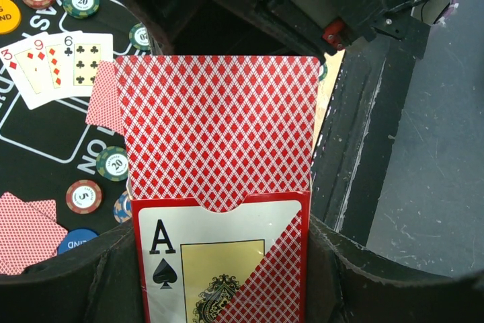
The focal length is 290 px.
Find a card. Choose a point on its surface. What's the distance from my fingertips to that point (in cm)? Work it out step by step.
Where the fingertips would meet: at (227, 211), depth ≈ 14.8 cm
Card: at (93, 45), depth ≈ 37.9 cm
Ahead = object depth - fingertip depth = 37.9 - 14.8 = 23.1 cm
Right of the fingertips ≈ -19.1 cm
Down from the fingertips ≈ -18.1 cm
Distance = √(ahead² + right² + down²) = √(23.1² + (-19.1)² + (-18.1)²) = 35.0 cm
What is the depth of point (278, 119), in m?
0.099
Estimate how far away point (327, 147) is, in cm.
41.5
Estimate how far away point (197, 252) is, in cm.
10.4
